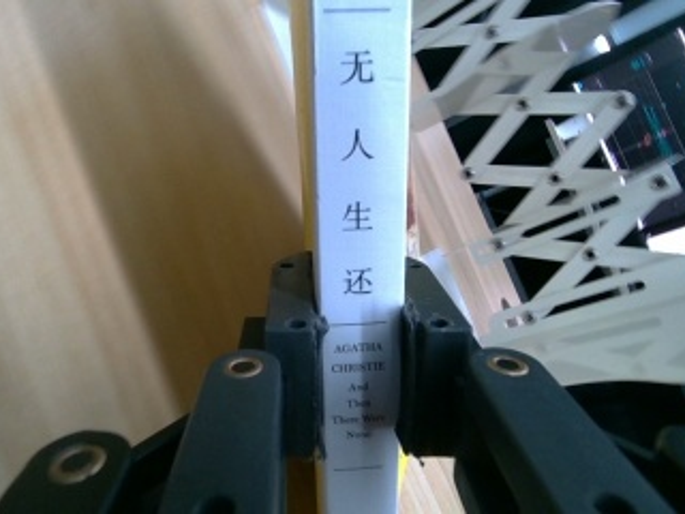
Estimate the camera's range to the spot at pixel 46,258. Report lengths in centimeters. 10.7 centimeters
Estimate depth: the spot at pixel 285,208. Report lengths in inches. 8.1 inches
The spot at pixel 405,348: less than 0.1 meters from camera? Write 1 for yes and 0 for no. 1
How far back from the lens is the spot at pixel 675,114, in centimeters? 174.6 centimeters
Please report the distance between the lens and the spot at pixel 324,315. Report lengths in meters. 0.082 meters
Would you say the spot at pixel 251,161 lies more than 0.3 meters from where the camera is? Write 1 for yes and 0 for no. 0
